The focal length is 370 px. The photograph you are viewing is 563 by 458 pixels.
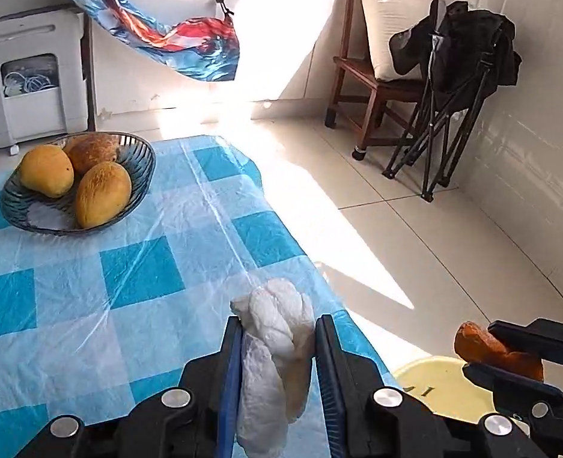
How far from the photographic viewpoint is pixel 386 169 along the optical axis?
4.042 feet

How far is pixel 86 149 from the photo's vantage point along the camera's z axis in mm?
299

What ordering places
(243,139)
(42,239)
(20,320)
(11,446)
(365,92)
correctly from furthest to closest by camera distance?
1. (365,92)
2. (243,139)
3. (42,239)
4. (20,320)
5. (11,446)

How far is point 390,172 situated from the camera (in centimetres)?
122.8

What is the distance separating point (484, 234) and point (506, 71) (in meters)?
0.525

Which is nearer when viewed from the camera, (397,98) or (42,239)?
(42,239)

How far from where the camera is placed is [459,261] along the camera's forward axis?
3.168 feet

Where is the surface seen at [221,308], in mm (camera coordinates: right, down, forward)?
(-40, 53, 241)

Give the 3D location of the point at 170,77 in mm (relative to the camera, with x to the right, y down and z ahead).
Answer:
(-362, -502, 1112)

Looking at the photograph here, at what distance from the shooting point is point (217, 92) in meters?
1.230

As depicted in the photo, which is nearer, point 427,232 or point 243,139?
point 427,232

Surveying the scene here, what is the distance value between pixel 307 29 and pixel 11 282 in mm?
1264

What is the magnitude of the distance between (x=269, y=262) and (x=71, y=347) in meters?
0.154

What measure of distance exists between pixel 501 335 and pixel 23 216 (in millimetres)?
354

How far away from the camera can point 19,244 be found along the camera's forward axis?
24.7 centimetres

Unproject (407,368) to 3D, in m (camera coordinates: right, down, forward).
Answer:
(0.155, 0.170, 0.415)

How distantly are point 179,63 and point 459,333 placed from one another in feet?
3.637

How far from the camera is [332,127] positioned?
1.445 meters

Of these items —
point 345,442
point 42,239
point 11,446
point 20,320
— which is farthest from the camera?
point 42,239

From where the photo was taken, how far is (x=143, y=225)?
286mm

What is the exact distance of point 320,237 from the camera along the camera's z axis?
37.20 inches

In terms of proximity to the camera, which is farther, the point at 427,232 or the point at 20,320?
the point at 427,232

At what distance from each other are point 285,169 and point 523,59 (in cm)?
87.5
